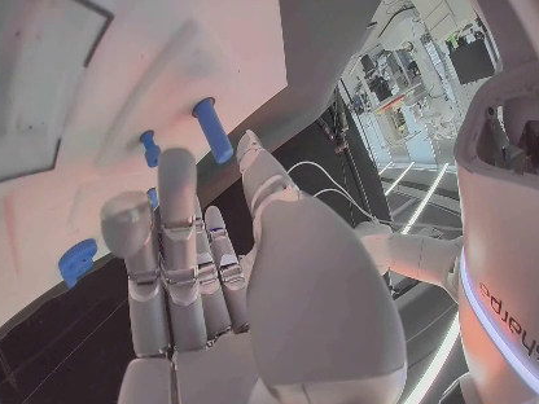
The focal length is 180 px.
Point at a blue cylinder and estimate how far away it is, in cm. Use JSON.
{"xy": [204, 112], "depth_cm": 12.5}
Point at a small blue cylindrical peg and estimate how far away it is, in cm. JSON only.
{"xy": [152, 150], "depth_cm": 10.8}
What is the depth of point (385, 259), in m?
0.40
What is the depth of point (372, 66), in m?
2.38
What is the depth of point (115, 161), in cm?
10.6
